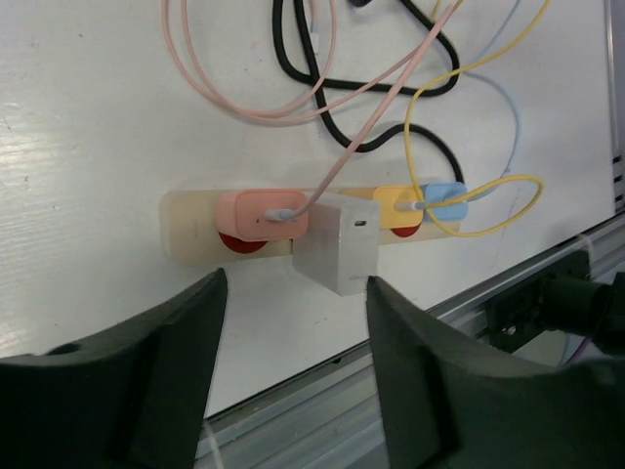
### Which of the yellow plug at pixel x=389, y=195 and the white plug at pixel x=335, y=254 is closer to the fingertips? Answer in a sentence.
The white plug is nearer.

